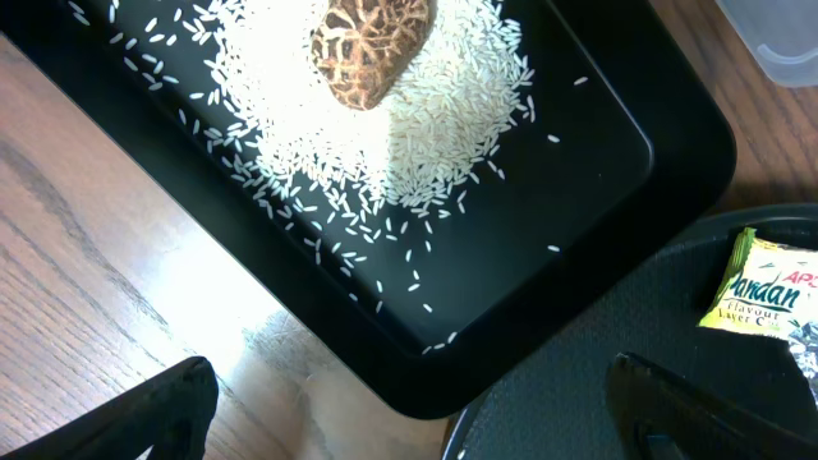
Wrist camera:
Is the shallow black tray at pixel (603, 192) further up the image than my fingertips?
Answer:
Yes
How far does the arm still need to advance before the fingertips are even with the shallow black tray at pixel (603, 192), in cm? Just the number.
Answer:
12.8
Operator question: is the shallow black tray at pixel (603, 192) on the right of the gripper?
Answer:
Yes
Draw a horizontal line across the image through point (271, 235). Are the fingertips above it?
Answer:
No
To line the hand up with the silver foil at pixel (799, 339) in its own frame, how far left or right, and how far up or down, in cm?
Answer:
right by 21.3 / down by 8.0
